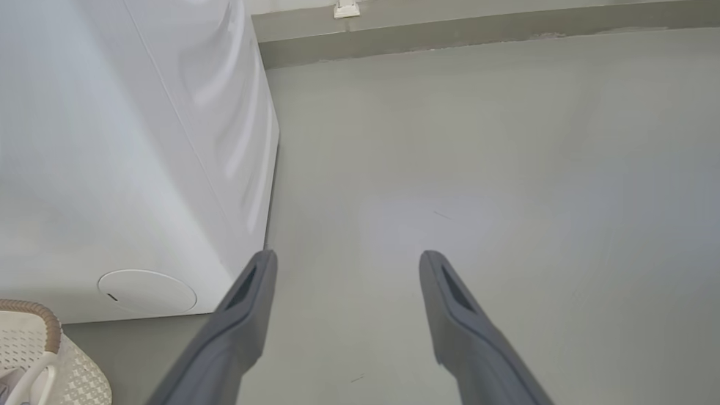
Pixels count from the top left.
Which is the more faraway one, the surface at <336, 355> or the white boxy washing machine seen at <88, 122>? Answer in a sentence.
Of the surface at <336, 355> and the white boxy washing machine seen at <88, 122>, the one with the larger depth is the surface at <336, 355>.
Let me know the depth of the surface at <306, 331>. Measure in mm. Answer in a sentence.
The distance between the lens and the surface at <306, 331> is 434mm.
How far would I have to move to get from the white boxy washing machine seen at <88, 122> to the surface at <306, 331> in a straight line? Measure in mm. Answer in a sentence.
A straight line from the white boxy washing machine seen at <88, 122> to the surface at <306, 331> would be 316mm long.
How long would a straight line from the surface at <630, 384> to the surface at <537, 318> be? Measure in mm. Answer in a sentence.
The real-world distance between the surface at <630, 384> and the surface at <537, 318> is approximately 102mm.
